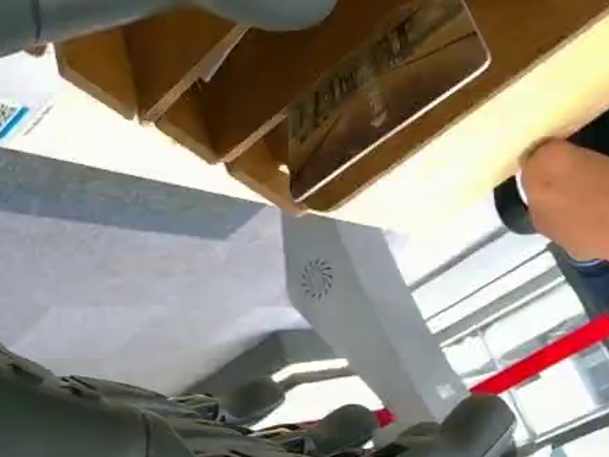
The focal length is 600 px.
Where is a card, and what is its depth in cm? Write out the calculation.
Pixel: (390, 88)
Endpoints: (287, 153), (472, 17)
Span in pixels = √((472 − 287)² + (153 − 17)²) = 230 px
Real span ≈ 5.6 cm
Depth = focal length × real span / span in pixels = 600 × 5.6 / 230 = 14.6 cm
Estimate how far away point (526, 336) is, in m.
3.44
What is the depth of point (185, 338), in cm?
308.6
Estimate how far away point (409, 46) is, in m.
0.15
